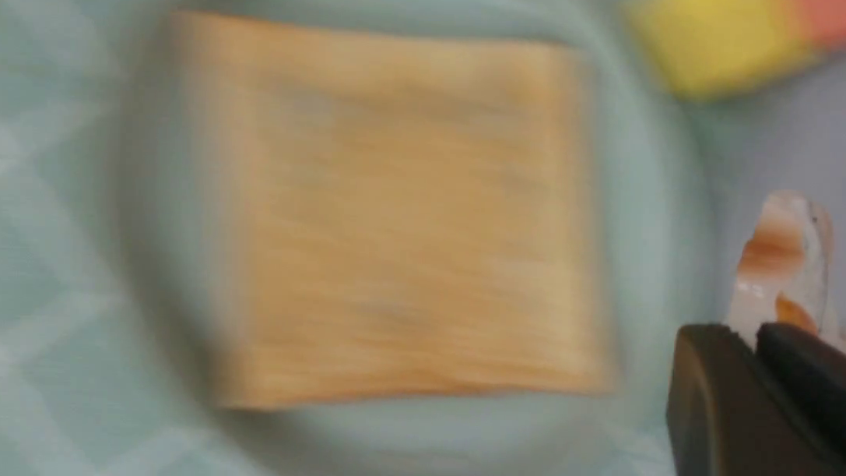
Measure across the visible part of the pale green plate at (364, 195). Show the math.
True size ≈ 20.1 cm
Edges: (121, 195), (707, 195)
Size in the image = 707 − 121 = 586 px
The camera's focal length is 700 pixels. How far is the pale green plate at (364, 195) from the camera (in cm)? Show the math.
Distance = focal length × true size / size in the image = 700 × 20.1 / 586 = 24.0 cm
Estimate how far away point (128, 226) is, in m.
0.231
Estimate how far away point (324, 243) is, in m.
0.217
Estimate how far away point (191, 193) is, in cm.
23.3
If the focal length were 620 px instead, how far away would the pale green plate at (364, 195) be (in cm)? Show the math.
Distance = focal length × true size / size in the image = 620 × 20.1 / 586 = 21.3 cm
